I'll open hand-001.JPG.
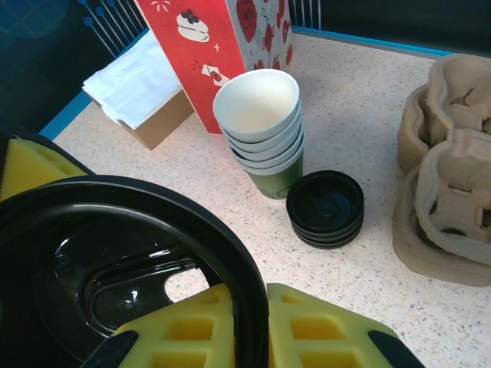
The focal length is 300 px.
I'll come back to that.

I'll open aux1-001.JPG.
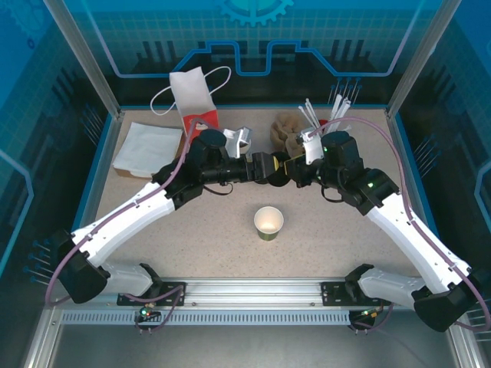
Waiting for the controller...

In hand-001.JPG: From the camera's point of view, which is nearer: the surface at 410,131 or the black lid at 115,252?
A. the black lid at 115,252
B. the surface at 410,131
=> A.
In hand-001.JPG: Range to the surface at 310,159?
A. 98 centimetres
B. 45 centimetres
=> B.
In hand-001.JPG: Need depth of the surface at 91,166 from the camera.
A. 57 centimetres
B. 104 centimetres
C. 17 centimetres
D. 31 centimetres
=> A.
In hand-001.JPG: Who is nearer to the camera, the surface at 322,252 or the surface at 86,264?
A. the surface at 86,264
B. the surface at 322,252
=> A.
